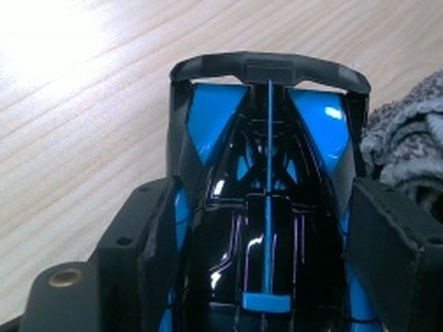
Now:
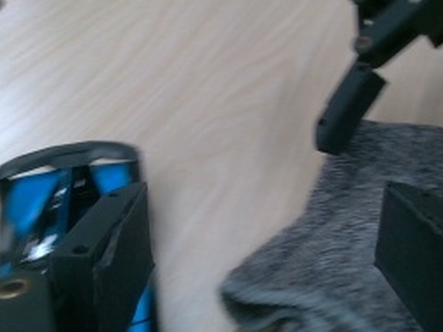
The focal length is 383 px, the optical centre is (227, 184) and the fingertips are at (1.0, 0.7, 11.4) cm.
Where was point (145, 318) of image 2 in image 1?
[370, 318]
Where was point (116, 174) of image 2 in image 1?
[326, 107]
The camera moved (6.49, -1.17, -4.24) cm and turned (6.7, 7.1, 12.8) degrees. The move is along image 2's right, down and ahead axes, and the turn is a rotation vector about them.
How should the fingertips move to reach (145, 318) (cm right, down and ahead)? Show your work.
In image 1: (370, 318)
Lens distortion: small
Without the rotation = (370, 318) rotated by (-6.7, -7.1, -12.8) degrees = (354, 333)
Shift in x = 354 - 145 = 209 px
Pixels from centre = 354 - 227 = 127 px
Depth = (focal length * move right - pixels from centre * move ahead) / shift = (383 * 6.49 - 127 * (-4.24)) / 209 = (2485.67 - (-538.48)) / 209 = 3024.15 / 209 = 14.5 cm
Right of the camera = (x - centre x) * depth / focal length = (145 - 227) * 14.5 / 383 = -3.1 cm
Down from the camera = (y - centre y) * depth / focal length = (318 - 184) * 14.5 / 383 = 5.1 cm
From the fingertips = (right, down, depth) - fingertips = (-3.1, 5.1, 14.5) - (1.0, 0.7, 11.4) = (-4.1, 4.4, 3.1) cm
Is that point where the fingertips would close? no
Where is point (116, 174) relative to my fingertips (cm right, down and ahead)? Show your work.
In image 1: (326, 107)
Lens distortion: small
Without the rotation = (326, 107) rotated by (-6.7, -7.1, -12.8) degrees = (262, 140)
Shift in x = 262 - 116 = 146 px
Pixels from centre = 262 - 227 = 35 px
Depth = (focal length * move right - pixels from centre * move ahead) / shift = (383 * 6.49 - 35 * (-4.24)) / 146 = (2485.67 - (-148.4)) / 146 = 2634.07 / 146 = 18.0 cm
Right of the camera = (x - centre x) * depth / focal length = (116 - 227) * 18.0 / 383 = -5.2 cm
Down from the camera = (y - centre y) * depth / focal length = (174 - 184) * 18.0 / 383 = -0.5 cm
From the fingertips = (right, down, depth) - fingertips = (-5.2, -0.5, 18.0) - (1.0, 0.7, 11.4) = (-6.2, -1.2, 6.6) cm
Is that point where the fingertips would close? no
